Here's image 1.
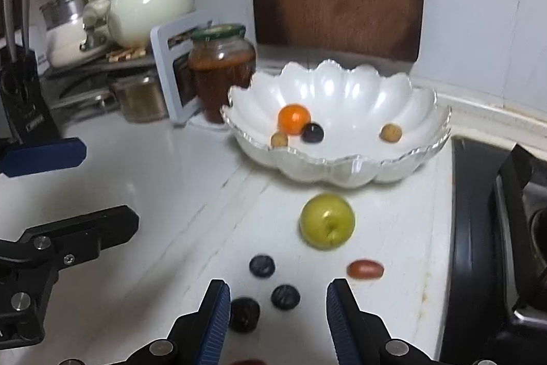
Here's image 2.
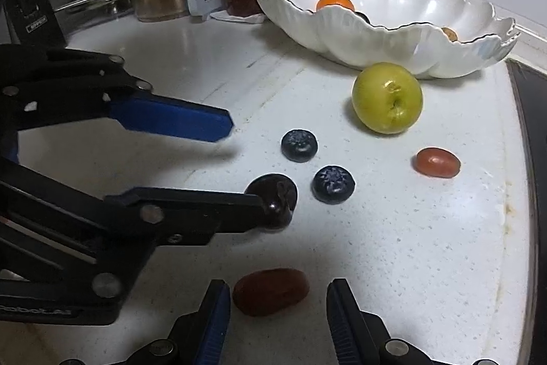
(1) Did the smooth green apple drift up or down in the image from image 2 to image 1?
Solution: Down.
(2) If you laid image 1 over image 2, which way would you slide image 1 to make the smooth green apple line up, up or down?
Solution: Up.
